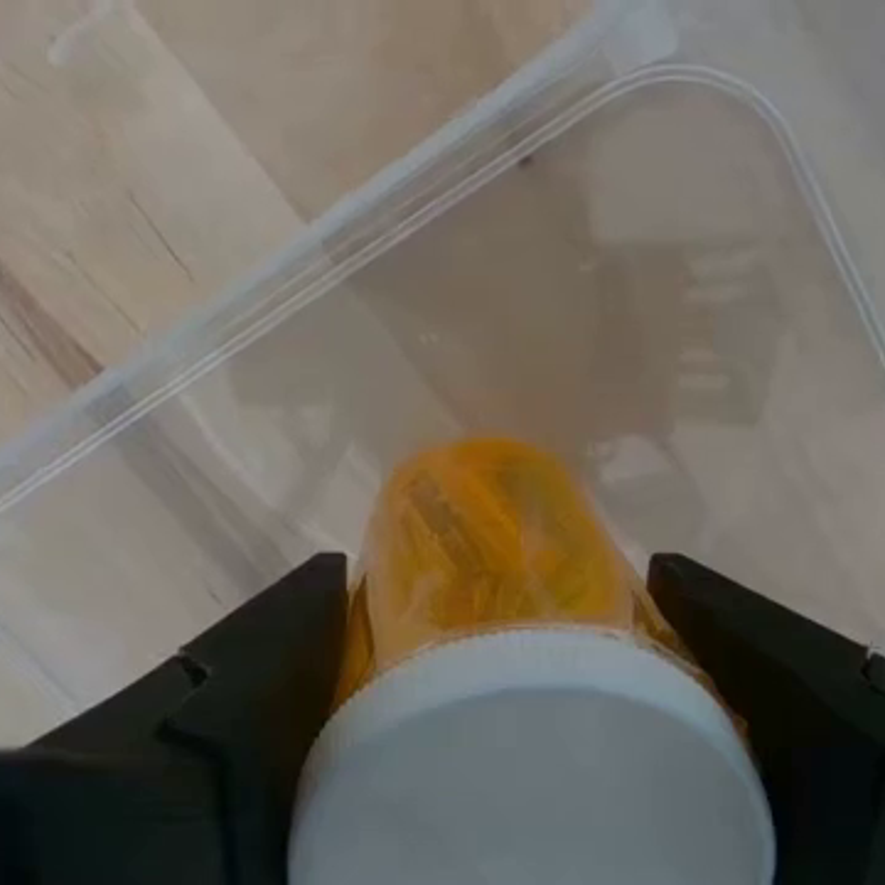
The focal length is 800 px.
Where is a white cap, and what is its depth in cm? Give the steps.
Position in the image: (532, 760)
Endpoints: (308, 757), (748, 757)
Span in pixels = 748 - 308 = 440 px
Actual span ≈ 3.9 cm
Depth = focal length * actual span / span in pixels = 800 * 3.9 / 440 = 7.1 cm
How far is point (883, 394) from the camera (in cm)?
13.5
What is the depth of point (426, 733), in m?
0.068
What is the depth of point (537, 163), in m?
0.124
